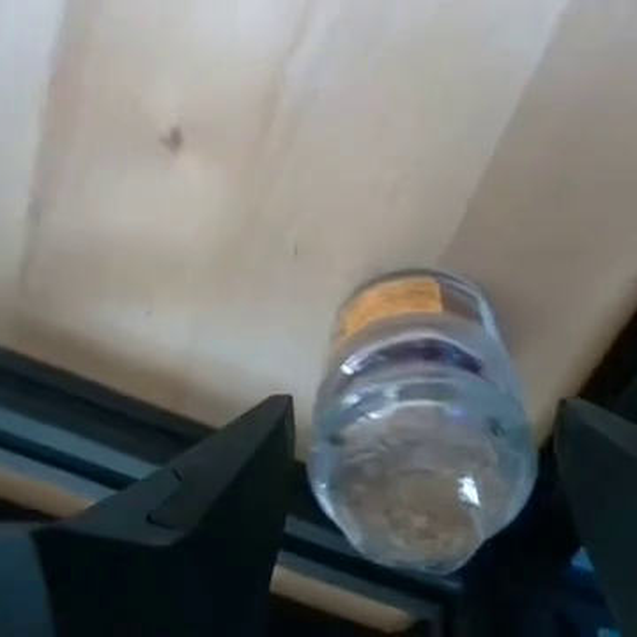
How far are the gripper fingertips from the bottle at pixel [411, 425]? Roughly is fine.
The bottle at pixel [411, 425] lies roughly 1 cm from the fingertips.

